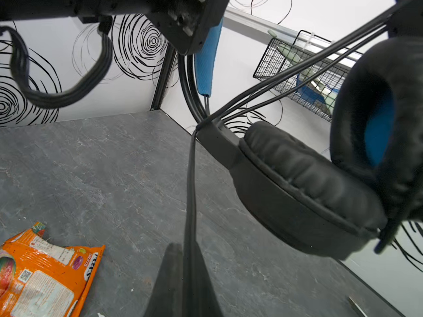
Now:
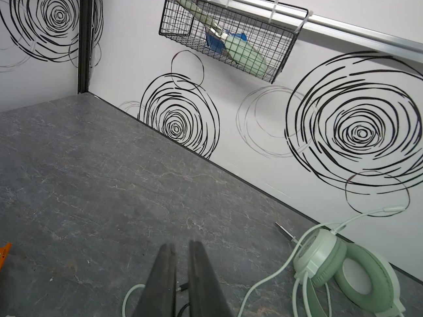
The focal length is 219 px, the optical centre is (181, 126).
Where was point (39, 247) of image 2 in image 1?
[122, 254]
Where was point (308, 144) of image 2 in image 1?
hidden
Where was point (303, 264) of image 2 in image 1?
out of view
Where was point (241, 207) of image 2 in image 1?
[307, 266]
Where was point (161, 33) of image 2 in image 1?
[254, 75]
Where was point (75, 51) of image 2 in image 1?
[158, 72]
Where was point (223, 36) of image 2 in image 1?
[325, 91]
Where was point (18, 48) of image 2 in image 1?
[116, 65]
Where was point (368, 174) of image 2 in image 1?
out of view
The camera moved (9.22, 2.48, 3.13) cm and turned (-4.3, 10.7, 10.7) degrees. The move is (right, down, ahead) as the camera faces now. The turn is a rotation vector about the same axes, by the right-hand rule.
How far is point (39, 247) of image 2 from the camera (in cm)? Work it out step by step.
In image 1: (122, 254)
Lens distortion: small, but non-square pixels can throw off triangulation
Depth by eye ≈ 35.5 cm
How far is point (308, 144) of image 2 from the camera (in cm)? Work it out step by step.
In image 1: hidden, so can't triangulate
Depth by eye ≈ 57.4 cm
